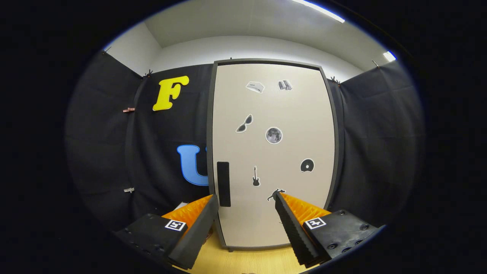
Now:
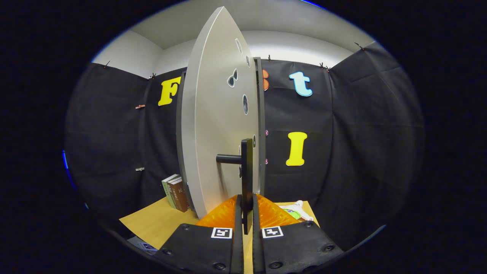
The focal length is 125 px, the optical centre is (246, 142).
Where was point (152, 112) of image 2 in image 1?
[143, 119]
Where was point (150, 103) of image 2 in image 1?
[142, 106]
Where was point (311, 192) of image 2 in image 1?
hidden
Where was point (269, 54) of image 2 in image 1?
hidden
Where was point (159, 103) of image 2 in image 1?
[154, 108]
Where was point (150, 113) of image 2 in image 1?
[141, 120]
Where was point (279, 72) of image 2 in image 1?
hidden
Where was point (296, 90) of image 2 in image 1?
hidden
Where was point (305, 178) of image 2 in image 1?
hidden
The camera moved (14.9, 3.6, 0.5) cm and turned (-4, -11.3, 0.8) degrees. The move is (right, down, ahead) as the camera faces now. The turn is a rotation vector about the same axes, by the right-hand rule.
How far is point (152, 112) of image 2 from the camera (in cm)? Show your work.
In image 1: (143, 119)
Lens distortion: too large to triangulate
Depth ~ 76.2 cm
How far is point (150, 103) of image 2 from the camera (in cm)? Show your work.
In image 1: (142, 106)
Lens distortion: too large to triangulate
Depth ~ 75.8 cm
